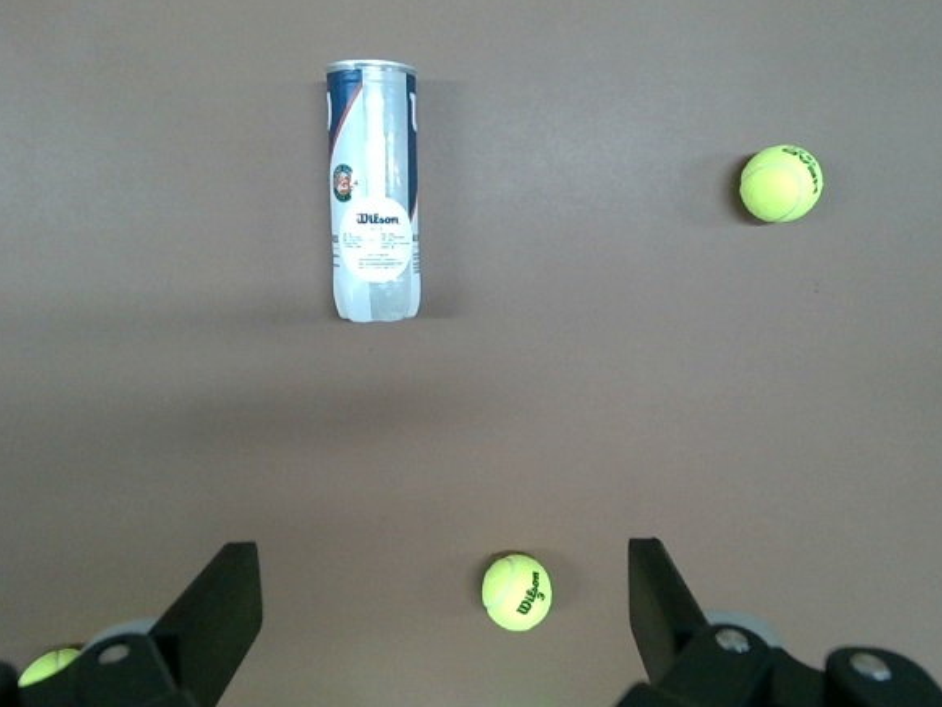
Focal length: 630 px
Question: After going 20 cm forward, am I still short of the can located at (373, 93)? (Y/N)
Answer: Y.

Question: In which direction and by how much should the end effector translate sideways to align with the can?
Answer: Left 7.5 cm.

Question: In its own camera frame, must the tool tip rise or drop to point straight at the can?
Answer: Up.

